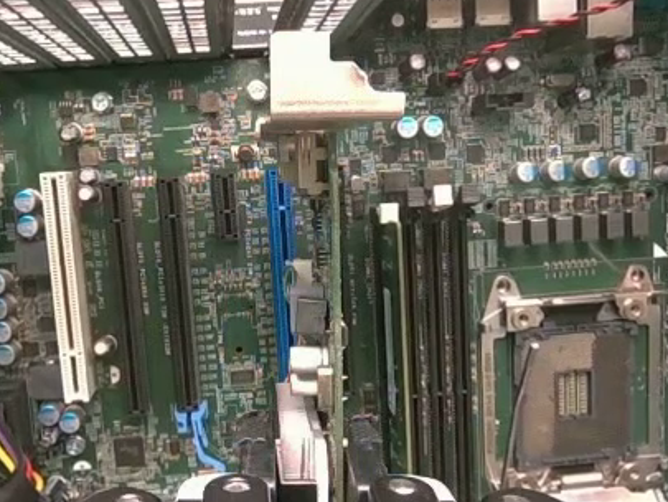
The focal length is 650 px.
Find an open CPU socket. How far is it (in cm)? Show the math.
Pixel: (578, 395)
Edges: (568, 294), (576, 487)
Span in the image = √((576 - 568)² + (487 - 294)²) = 193 px
True span ≈ 8.1 cm
Distance from the camera = focal length × true span / span in the image = 650 × 8.1 / 193 = 27.3 cm
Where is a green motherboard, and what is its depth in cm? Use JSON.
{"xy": [190, 337], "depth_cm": 25.0}
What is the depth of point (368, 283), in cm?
25.5
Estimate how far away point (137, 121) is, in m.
0.244
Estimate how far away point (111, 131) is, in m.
0.244
